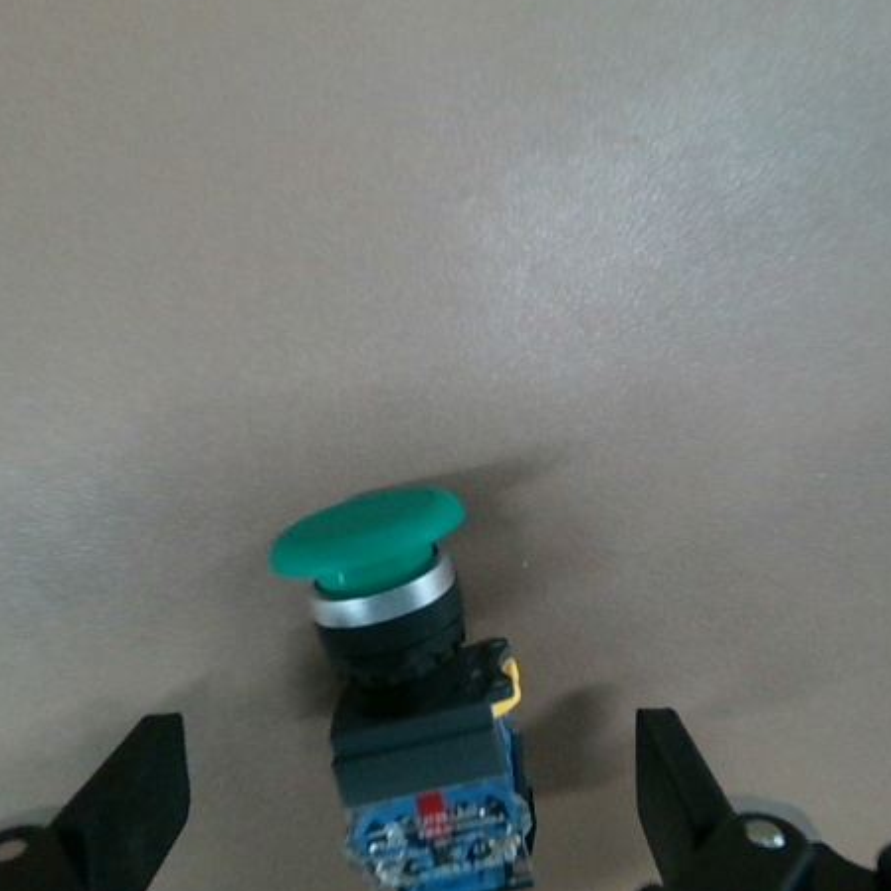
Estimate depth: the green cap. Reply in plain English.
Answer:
From the look of it, the green cap is 14.5 cm from the camera.
